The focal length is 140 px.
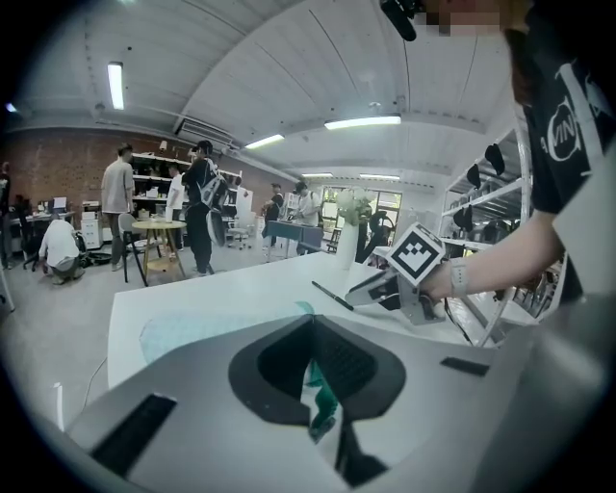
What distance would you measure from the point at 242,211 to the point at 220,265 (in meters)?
2.28

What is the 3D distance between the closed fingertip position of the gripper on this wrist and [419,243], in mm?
178

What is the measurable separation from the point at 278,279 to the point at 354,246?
1.038ft

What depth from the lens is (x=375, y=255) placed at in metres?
2.37

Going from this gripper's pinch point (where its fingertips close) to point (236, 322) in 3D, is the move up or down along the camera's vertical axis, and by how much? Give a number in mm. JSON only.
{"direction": "down", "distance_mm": 76}

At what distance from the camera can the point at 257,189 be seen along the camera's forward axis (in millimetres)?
4445

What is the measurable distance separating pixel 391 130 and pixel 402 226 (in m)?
3.50

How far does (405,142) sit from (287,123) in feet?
8.45

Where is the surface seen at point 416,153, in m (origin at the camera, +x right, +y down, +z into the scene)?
(2.509, -2.215, 2.691)

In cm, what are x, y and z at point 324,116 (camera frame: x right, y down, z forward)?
(25.4, -245.6, 222.8)

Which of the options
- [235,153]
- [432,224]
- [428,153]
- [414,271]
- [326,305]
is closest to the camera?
[414,271]

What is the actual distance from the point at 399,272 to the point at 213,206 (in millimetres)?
1914

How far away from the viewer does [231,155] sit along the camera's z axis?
3.50m

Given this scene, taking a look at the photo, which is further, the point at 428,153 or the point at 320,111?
the point at 428,153

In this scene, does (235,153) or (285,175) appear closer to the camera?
(235,153)

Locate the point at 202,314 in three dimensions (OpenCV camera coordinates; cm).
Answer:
(-19.1, 12.1, 20.7)

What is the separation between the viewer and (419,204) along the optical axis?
14.226 feet

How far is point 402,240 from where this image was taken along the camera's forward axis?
0.20 m

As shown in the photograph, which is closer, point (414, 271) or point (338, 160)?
point (414, 271)

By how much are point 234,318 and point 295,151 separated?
4.75 metres

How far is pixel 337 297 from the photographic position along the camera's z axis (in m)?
0.33

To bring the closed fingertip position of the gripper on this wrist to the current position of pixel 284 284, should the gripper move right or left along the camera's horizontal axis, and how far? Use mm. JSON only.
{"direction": "left", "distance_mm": 80}

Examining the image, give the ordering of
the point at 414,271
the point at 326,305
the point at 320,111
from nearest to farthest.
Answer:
the point at 414,271, the point at 326,305, the point at 320,111

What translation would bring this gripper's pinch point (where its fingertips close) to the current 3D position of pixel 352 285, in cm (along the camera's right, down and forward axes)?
(11.9, 6.9, 31.9)

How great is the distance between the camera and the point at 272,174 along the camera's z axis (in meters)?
4.77

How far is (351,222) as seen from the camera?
1.717 ft

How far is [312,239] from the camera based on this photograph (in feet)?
7.76
